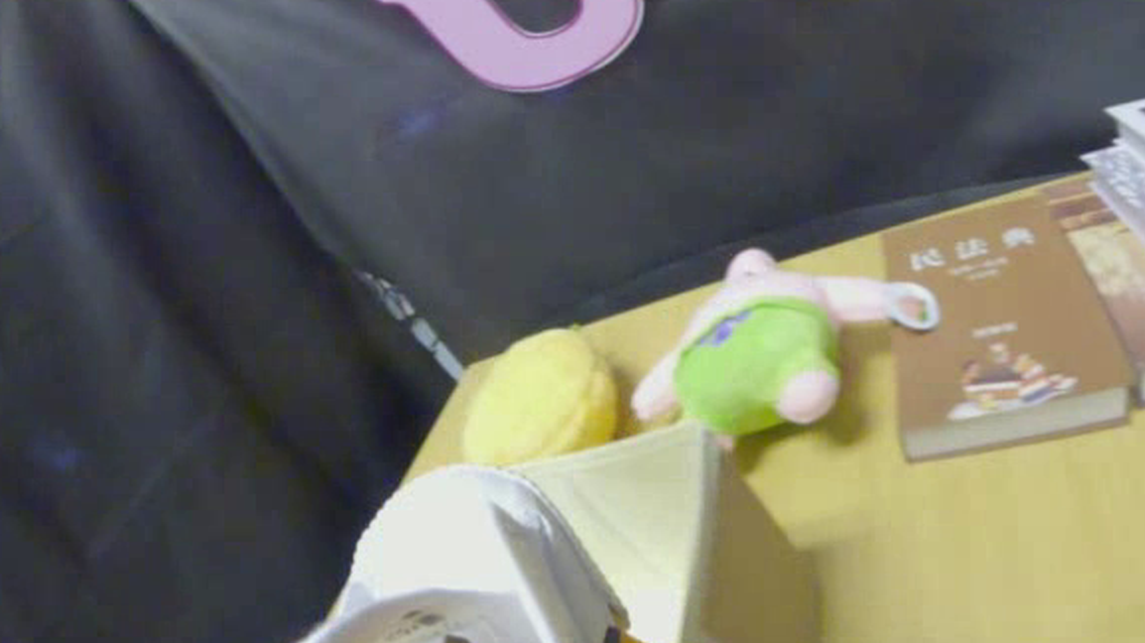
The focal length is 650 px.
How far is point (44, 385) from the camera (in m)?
0.567
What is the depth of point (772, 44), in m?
0.630
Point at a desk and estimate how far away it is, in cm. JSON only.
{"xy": [1048, 586], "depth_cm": 29.0}
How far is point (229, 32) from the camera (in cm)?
74.7
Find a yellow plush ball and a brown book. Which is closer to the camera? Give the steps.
Yellow plush ball: at (538, 399), depth ≈ 61.9 cm
Brown book: at (1007, 328), depth ≈ 40.5 cm
Comparison: 40.5 < 61.9
Closer to the camera: brown book
